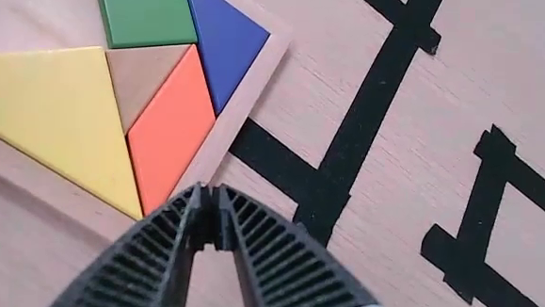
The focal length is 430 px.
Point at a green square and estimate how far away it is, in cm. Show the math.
Location: (143, 4)
Edges: (101, 9), (187, 3)
Apparent size = √((187 - 101)² + (9 - 3)²) = 86 px
Actual size ≈ 3.6 cm
Distance = focal length × actual size / apparent size = 430 × 3.6 / 86 = 18.0 cm
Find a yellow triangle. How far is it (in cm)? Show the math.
Location: (47, 103)
Edges: (33, 157), (98, 47)
Apparent size = √((98 - 33)² + (157 - 47)²) = 128 px
Actual size ≈ 4.8 cm
Distance = focal length × actual size / apparent size = 430 × 4.8 / 128 = 16.1 cm
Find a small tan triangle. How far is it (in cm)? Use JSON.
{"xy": [139, 70], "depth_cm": 16.8}
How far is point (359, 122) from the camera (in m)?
0.210
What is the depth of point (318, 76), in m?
0.209
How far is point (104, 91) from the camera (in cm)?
16.1
